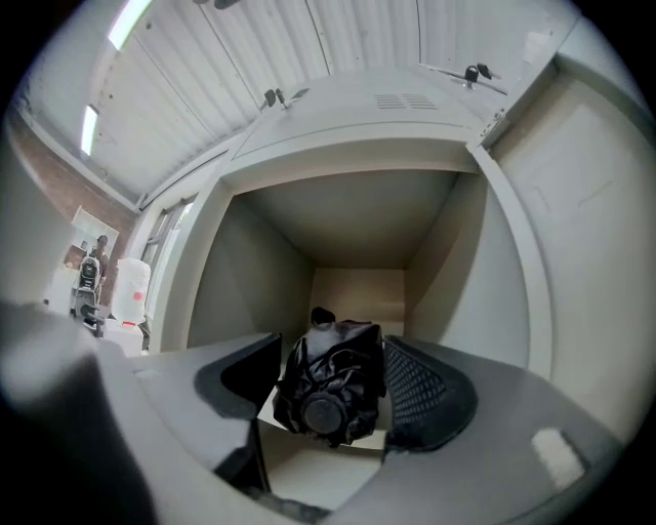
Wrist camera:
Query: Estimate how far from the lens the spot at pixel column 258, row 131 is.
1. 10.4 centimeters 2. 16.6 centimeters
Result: 2.
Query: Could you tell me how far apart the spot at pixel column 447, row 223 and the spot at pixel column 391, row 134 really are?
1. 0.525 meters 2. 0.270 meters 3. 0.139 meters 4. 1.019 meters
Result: 3.
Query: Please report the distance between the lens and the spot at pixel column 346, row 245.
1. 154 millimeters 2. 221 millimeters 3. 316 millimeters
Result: 3.
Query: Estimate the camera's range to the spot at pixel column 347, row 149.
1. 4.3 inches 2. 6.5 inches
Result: 1.
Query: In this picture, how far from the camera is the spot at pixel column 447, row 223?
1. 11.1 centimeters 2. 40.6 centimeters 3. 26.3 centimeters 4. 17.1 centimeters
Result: 4.
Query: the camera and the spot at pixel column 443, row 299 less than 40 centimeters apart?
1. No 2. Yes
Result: 2.
